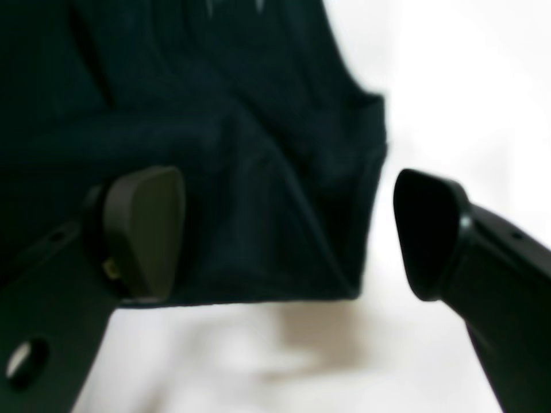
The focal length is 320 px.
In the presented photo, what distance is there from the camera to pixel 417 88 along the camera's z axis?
0.167 meters

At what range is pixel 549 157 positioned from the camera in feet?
0.541

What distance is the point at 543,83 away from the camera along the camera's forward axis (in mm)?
166

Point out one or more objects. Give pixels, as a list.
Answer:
- t-shirt (90, 85)

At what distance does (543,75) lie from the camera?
16.6 centimetres

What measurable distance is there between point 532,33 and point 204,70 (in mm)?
178

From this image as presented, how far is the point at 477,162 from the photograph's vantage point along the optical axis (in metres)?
0.166

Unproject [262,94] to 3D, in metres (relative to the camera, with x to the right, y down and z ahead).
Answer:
(-0.005, -0.046, 0.130)

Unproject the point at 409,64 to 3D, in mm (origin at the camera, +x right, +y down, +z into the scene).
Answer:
(72, -77, 167)

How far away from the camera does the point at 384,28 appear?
0.168m

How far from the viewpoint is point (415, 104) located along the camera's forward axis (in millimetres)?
167

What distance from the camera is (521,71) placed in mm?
166
